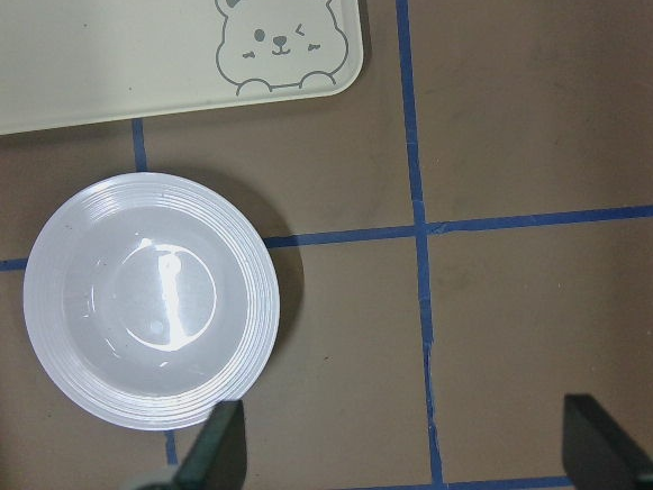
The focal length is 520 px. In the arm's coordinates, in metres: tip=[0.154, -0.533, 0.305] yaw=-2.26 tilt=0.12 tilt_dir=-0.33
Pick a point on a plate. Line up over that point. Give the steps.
Plate: at (148, 300)
Going straight down, the gripper lands at: (391, 283)
Gap right in the image ≈ -0.222 m
Gap up in the image ≈ -0.011 m
Image right, in the arm's axes = (cos(yaw), sin(yaw)) = (cos(-2.26), sin(-2.26)) = (-0.636, -0.772)
Image up, in the arm's axes = (-sin(yaw), cos(yaw)) = (0.772, -0.636)
Move = gap right · image right + gap up · image up = -0.222 · (-0.636, -0.772) + (-0.011) · (0.772, -0.636) = (0.133, 0.178) m
New position = tip + move = (0.154, -0.533) + (0.133, 0.178) = (0.287, -0.355) m
Length of the move = √(0.133² + 0.178²) = 0.222 m
Lined up to begin with (within 0.02 m)? 0.222 ≥ 0.02, so no
